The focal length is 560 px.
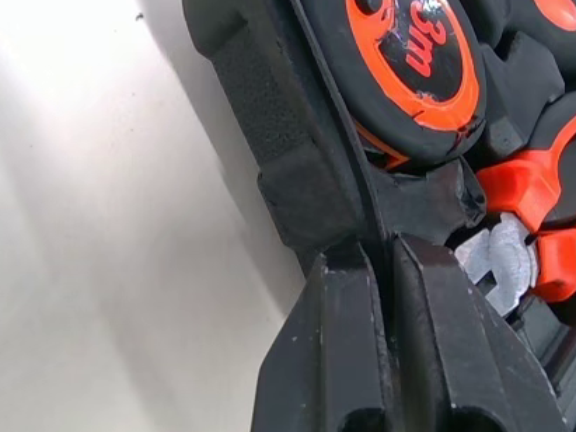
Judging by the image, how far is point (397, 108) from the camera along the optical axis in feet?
0.368

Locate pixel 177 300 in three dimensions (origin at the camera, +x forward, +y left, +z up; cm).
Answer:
(11.5, 2.3, -1.8)

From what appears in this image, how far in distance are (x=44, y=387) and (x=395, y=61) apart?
0.092 metres

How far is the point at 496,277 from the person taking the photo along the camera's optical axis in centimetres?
12.8

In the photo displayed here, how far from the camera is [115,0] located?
0.127 meters

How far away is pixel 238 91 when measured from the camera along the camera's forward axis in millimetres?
110

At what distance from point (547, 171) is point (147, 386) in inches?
4.61

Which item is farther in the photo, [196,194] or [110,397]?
[196,194]

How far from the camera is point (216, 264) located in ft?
0.405

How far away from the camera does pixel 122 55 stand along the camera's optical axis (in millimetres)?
124

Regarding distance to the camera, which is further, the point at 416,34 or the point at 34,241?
the point at 416,34

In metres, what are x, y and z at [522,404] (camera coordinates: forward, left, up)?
(0.059, -0.026, -0.021)

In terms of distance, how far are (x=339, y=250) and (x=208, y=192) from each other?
0.145ft

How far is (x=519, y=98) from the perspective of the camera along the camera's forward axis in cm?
15.5

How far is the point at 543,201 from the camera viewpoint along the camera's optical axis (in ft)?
0.472

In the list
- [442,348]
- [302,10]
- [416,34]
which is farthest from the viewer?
[416,34]

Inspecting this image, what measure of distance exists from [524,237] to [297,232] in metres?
0.066

